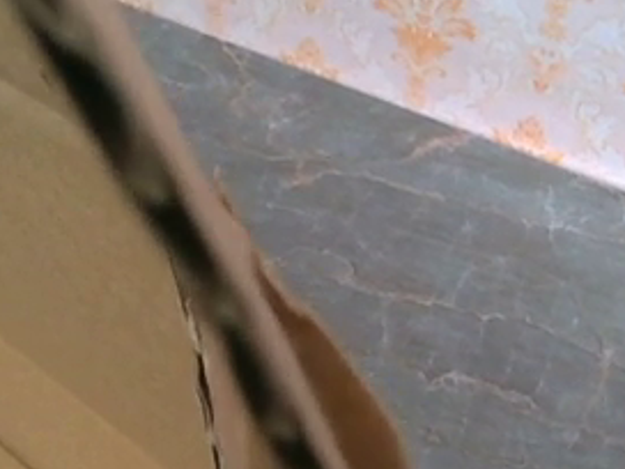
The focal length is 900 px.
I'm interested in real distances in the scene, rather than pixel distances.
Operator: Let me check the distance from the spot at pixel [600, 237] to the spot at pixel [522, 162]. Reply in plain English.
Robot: The distance separating the spot at pixel [600, 237] and the spot at pixel [522, 162] is roughly 6.3 cm.
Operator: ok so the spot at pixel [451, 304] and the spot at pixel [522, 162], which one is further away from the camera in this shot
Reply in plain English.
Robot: Between the spot at pixel [451, 304] and the spot at pixel [522, 162], the one lying at greater depth is the spot at pixel [522, 162].
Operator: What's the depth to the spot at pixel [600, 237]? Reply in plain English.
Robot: The camera sees the spot at pixel [600, 237] at a depth of 39.6 cm.
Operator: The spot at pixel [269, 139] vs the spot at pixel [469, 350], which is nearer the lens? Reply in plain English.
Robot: Between the spot at pixel [269, 139] and the spot at pixel [469, 350], the one that comes first in depth is the spot at pixel [469, 350].
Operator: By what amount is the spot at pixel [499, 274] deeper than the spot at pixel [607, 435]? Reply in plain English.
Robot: The extra depth of the spot at pixel [499, 274] over the spot at pixel [607, 435] is 6.8 cm.
